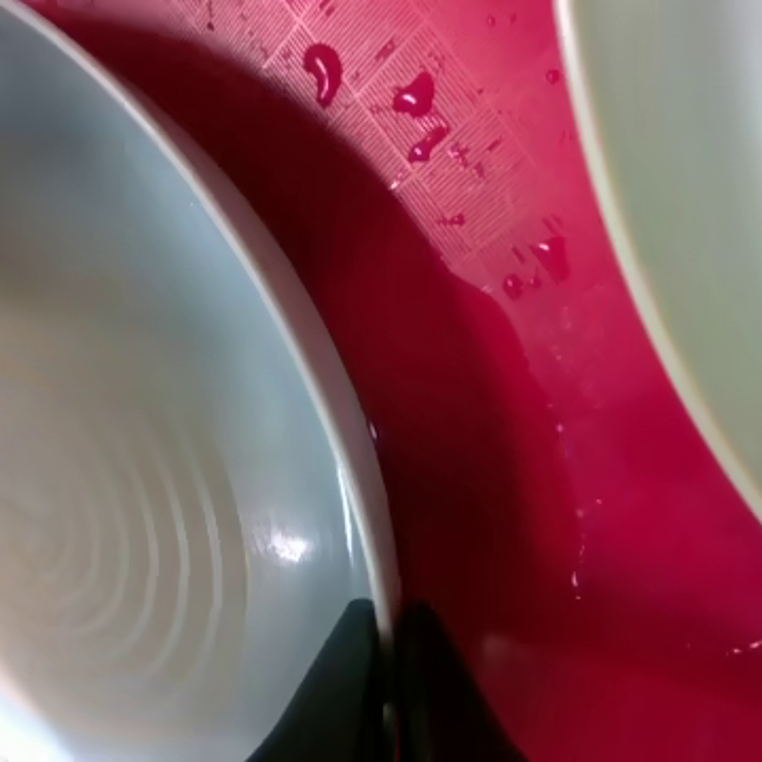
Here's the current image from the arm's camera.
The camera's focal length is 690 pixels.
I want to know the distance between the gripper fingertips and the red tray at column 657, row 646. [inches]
about 1.4 inches

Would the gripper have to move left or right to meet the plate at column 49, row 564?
left

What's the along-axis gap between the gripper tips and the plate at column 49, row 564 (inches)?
about 1.3 inches

